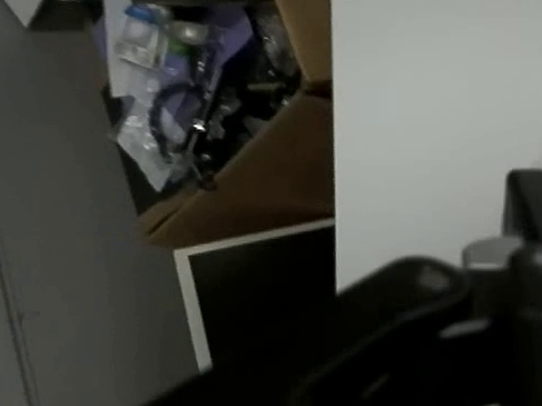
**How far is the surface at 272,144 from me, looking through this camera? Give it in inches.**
45.0

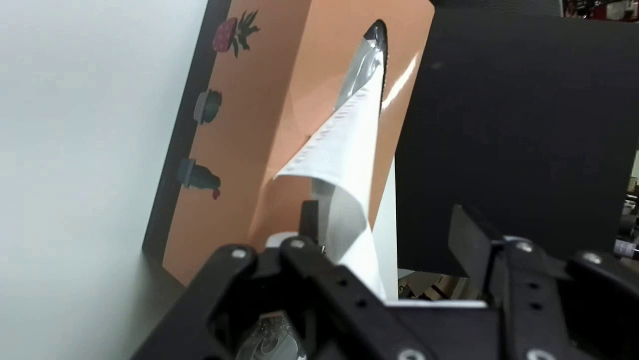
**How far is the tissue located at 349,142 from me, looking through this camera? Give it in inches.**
6.9

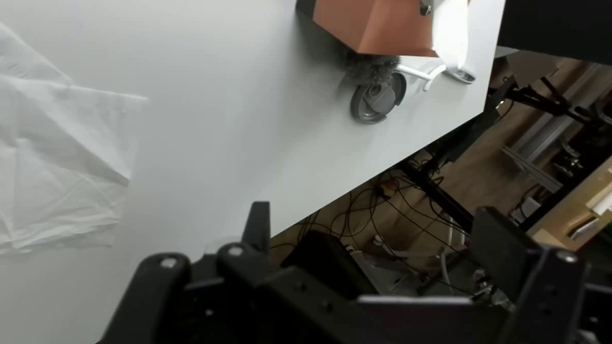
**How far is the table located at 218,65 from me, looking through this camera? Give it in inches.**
16.1

